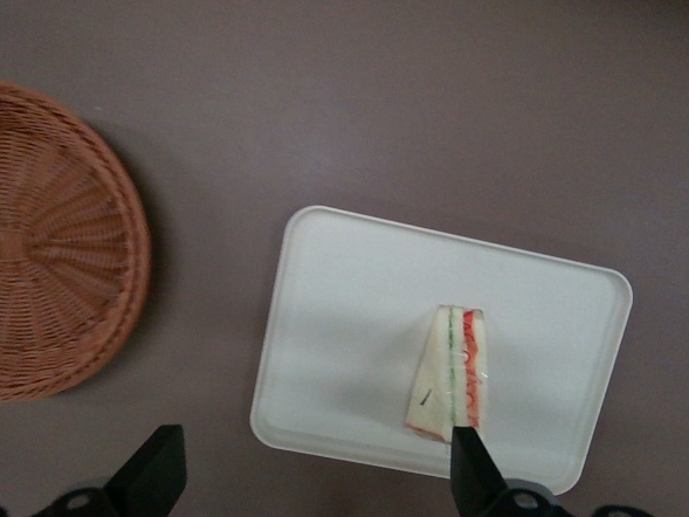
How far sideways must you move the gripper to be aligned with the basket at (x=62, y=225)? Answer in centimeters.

left: 27.7 cm

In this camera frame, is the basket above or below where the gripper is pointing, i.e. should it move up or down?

up

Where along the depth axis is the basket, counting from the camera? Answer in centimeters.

44.7 cm

